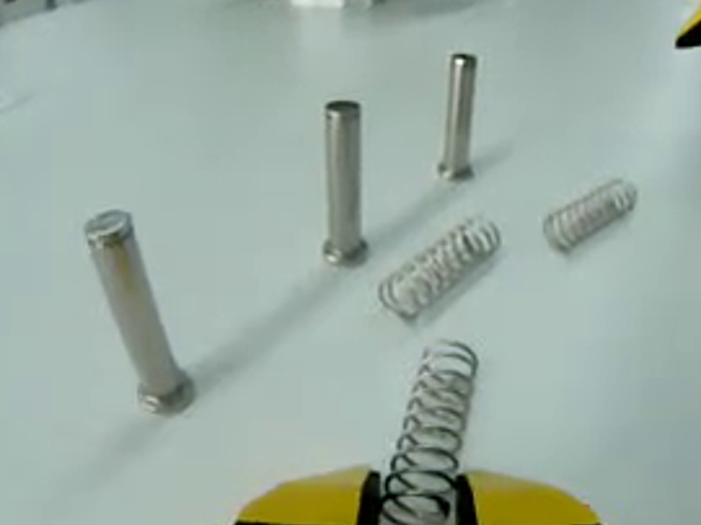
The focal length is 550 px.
The camera sees the surface at (534, 311) at a depth of seventeen centimetres.
From the viewpoint of this photo, the surface at (536, 81) is thirty-eight centimetres away.
distance from the surface at (363, 19) to the surface at (510, 309) is roughly fifty centimetres
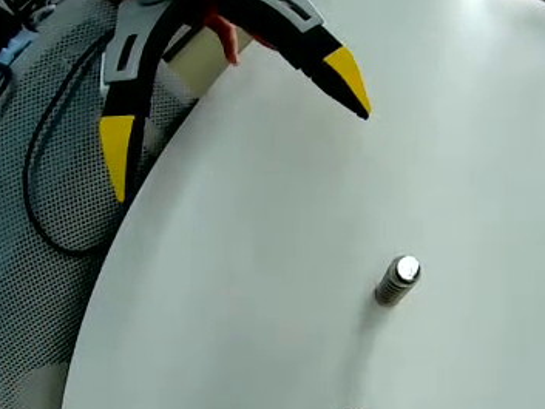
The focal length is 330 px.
The camera sees the surface at (274, 246) at a depth of twenty-two centimetres.
From the viewpoint of this photo, the surface at (121, 315) is twenty-one centimetres away.
distance from the surface at (274, 246) to the surface at (121, 315) is roughly twelve centimetres
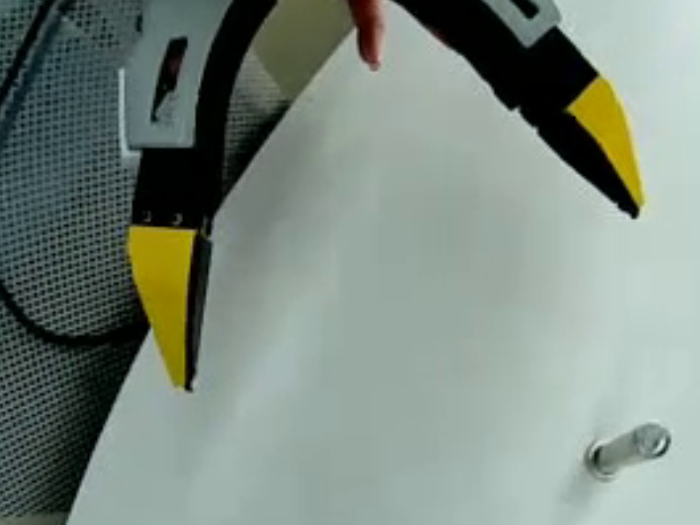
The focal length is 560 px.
The camera sees the surface at (437, 344) at a depth of twenty-three centimetres.
From the viewpoint of this photo, the surface at (534, 457) is twenty centimetres away.
distance from the surface at (151, 48) to the surface at (392, 151) is roughly fifteen centimetres
